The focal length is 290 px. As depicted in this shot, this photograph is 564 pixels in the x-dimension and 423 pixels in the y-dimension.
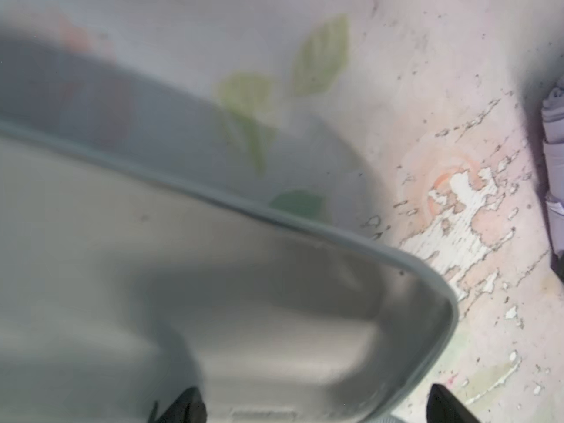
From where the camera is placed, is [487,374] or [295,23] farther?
[487,374]

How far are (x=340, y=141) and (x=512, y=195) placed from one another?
0.094 meters

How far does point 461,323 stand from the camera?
135mm

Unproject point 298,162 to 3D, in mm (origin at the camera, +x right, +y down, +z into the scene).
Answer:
(7, -16, 109)

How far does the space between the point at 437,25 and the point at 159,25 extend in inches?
3.94

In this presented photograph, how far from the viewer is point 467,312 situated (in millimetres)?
135

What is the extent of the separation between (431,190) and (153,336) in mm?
122

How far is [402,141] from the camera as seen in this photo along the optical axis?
0.380 feet

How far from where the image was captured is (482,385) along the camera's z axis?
0.144m

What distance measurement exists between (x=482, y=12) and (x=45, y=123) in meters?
0.160

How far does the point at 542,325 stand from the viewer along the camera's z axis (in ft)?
0.485

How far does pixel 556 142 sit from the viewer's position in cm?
11.9

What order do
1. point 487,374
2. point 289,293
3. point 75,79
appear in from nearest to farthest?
point 75,79 → point 289,293 → point 487,374

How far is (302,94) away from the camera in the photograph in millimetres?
105

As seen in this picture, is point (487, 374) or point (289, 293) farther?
point (487, 374)

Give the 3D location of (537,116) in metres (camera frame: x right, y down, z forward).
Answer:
(0.122, -0.042, 0.128)

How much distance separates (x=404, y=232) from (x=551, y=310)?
0.366 ft

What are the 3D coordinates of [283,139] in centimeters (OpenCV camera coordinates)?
(0.1, -2.4, 10.6)

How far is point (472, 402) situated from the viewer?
5.67 inches

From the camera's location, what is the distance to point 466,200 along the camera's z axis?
0.126m

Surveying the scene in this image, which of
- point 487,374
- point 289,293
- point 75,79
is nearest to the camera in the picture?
point 75,79

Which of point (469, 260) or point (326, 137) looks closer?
point (326, 137)
